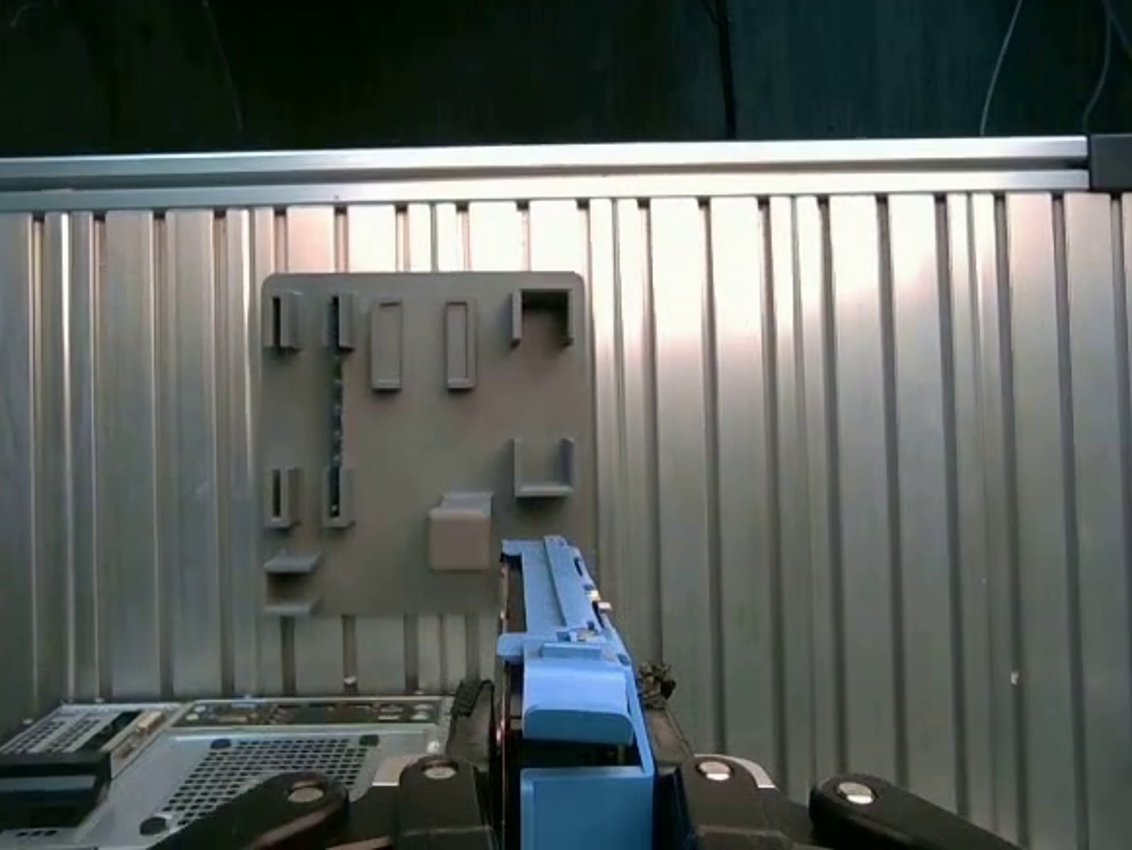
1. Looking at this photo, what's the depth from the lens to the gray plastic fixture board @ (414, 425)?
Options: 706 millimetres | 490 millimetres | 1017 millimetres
490 millimetres
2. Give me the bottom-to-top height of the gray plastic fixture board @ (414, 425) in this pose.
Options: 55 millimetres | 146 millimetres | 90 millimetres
146 millimetres
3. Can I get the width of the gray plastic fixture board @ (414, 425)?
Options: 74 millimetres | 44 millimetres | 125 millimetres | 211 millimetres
211 millimetres
